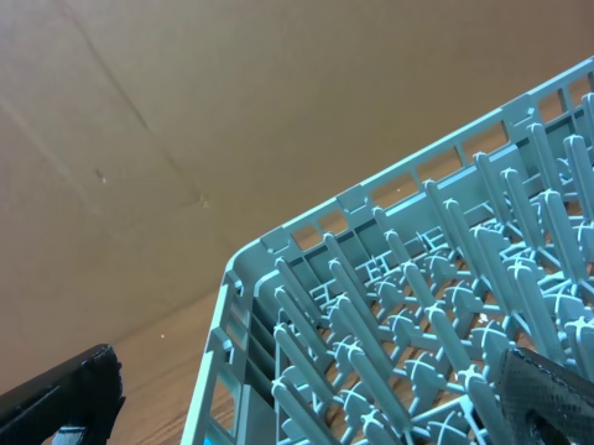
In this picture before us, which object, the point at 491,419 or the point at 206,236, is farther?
the point at 206,236

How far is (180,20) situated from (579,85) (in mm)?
481

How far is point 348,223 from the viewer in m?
0.434

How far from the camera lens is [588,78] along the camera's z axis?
38.5 cm

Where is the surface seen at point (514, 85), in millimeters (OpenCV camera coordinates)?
(320, -201, 576)

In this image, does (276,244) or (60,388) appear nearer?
(60,388)

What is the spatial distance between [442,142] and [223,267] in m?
0.401

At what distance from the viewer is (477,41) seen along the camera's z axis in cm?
55.4

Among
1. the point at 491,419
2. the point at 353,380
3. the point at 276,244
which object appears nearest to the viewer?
the point at 491,419

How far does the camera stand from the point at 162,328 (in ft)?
2.111

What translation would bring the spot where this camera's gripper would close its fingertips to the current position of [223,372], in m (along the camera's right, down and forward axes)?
(-0.057, 0.078, 0.206)

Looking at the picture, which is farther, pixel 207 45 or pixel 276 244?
pixel 207 45

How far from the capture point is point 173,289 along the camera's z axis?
2.198 feet

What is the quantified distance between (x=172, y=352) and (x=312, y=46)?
46.5cm

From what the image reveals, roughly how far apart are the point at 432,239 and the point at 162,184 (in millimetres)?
399

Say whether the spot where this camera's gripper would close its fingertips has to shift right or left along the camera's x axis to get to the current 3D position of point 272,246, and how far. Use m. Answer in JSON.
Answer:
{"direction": "left", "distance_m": 0.029}

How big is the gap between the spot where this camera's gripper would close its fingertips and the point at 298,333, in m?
0.291

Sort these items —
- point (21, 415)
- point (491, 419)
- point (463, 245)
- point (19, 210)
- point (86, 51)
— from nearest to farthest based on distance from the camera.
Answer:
point (21, 415) < point (491, 419) < point (463, 245) < point (86, 51) < point (19, 210)

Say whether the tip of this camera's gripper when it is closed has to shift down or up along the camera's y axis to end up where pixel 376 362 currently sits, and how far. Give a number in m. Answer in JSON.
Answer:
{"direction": "down", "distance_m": 0.074}

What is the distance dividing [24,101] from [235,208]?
325mm

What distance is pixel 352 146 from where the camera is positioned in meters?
0.599

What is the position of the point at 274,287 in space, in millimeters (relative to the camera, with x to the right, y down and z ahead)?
(-25, 72, 444)

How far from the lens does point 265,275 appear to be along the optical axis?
45.0 centimetres

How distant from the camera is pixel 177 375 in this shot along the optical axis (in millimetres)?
505

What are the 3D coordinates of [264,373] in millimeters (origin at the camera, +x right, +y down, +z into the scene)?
(-29, 136, 361)

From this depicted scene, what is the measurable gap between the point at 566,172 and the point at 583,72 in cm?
9.8

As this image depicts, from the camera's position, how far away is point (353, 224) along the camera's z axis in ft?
1.427
